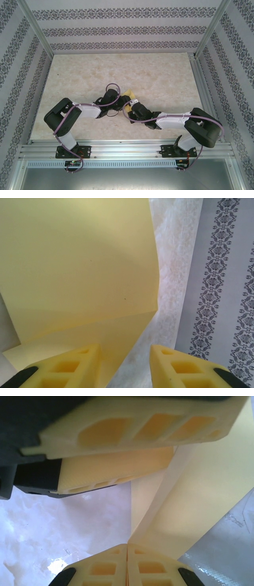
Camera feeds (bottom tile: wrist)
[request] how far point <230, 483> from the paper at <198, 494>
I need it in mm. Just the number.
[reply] 26
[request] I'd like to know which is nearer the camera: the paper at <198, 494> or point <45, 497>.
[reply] paper at <198, 494>
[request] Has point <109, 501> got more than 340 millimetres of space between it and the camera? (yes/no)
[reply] no
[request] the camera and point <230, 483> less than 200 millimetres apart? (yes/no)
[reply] yes
